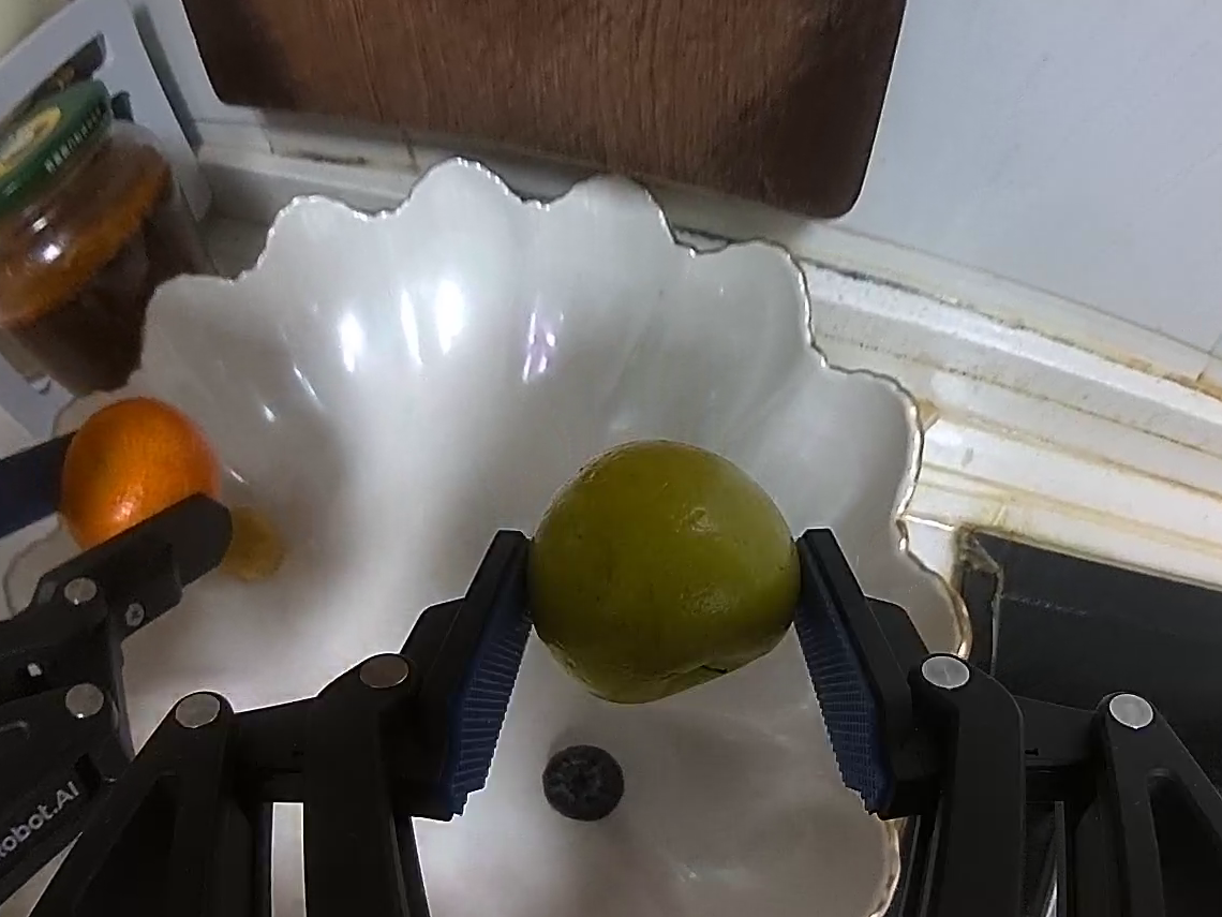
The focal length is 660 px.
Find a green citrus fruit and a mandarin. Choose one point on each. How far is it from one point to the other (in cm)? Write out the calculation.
Green citrus fruit: at (665, 568), depth ≈ 9.3 cm
Mandarin: at (136, 467), depth ≈ 11.2 cm
Difference in the image plane ≈ 11.7 cm
Depth difference = 11.2 - 9.3 = 1.9 cm
Total distance = sqrt(difference in the image plane^2 + depth difference^2) = sqrt(11.7^2 + 1.9^2) = 11.9 cm
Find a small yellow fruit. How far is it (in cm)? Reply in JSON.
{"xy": [257, 542], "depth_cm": 19.1}
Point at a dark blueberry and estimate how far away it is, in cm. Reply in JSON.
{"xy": [584, 783], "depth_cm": 15.3}
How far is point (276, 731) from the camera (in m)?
0.062
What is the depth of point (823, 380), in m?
0.190
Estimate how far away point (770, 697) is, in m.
0.165
